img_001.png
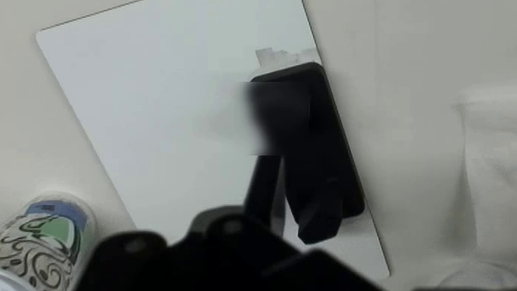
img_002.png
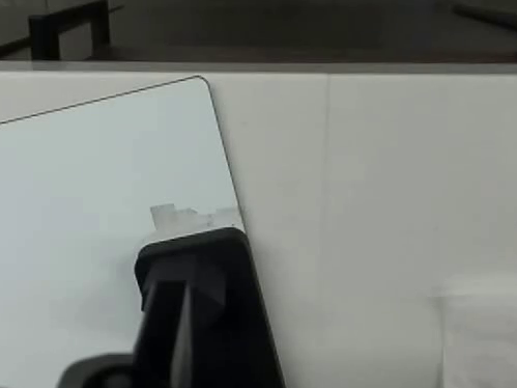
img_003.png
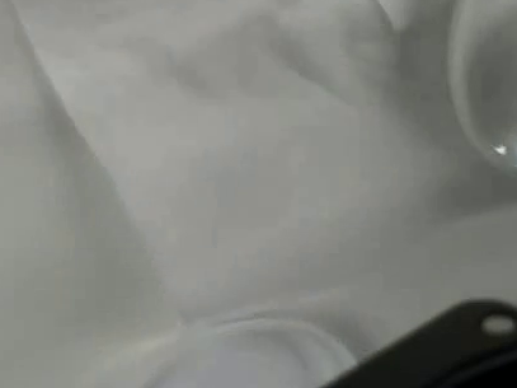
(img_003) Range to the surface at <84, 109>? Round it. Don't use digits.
Twenty-seven centimetres.
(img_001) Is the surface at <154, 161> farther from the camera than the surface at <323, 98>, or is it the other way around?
The surface at <154, 161>.
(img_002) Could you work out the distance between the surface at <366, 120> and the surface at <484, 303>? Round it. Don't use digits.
Twelve centimetres.
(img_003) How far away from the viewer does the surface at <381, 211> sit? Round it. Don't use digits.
Thirty-three centimetres.
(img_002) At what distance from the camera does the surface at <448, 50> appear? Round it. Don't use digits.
One hundred thirty centimetres.
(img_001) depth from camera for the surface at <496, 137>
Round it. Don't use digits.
Forty-two centimetres.
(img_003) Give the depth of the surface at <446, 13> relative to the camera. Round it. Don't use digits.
Twenty-nine centimetres.
